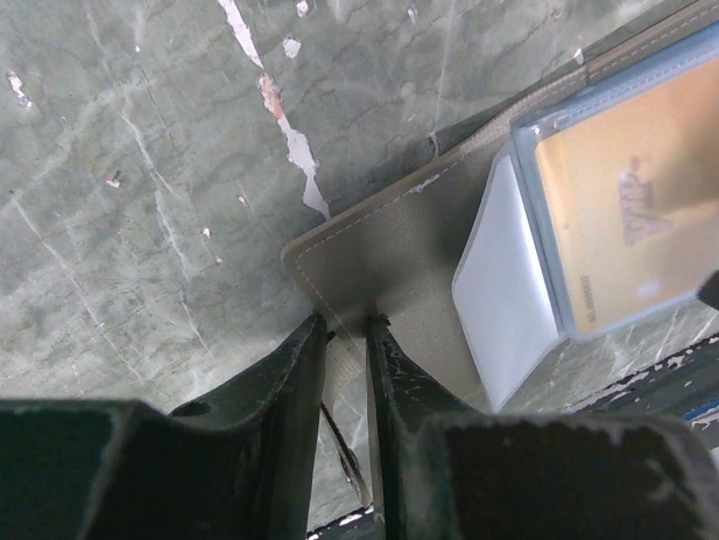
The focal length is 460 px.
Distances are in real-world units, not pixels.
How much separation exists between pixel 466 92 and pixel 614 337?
140 mm

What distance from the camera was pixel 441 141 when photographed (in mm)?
130

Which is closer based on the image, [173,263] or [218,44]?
[218,44]

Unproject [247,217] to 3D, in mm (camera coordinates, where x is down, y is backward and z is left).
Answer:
(-14, -126, 31)

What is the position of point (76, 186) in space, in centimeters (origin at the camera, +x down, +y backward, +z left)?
(-2.0, -11.0, 6.8)

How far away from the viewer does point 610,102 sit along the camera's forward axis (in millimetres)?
123

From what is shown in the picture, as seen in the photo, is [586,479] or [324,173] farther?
[324,173]

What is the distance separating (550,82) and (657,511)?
127mm

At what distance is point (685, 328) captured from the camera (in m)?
0.21

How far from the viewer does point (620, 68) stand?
13.3cm

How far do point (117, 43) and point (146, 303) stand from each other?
0.223ft

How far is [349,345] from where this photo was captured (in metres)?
0.16

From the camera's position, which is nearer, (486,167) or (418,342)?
(486,167)

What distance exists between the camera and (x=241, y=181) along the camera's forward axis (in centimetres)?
12.0

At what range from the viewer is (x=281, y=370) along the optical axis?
96mm

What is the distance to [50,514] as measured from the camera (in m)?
0.03

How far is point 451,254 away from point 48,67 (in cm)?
11.4

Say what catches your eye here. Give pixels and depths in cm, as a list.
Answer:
- top pocket (633, 198): 14.0 cm
- white translucent leaf (506, 279): 15.4 cm
